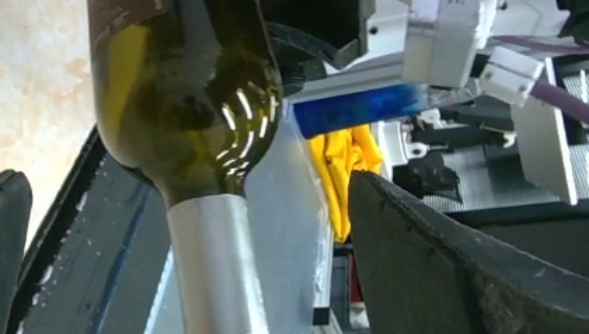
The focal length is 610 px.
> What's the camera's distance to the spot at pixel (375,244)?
~13.3 centimeters
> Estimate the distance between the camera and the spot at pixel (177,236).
~20.5 centimeters
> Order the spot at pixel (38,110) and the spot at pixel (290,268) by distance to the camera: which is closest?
The spot at pixel (38,110)
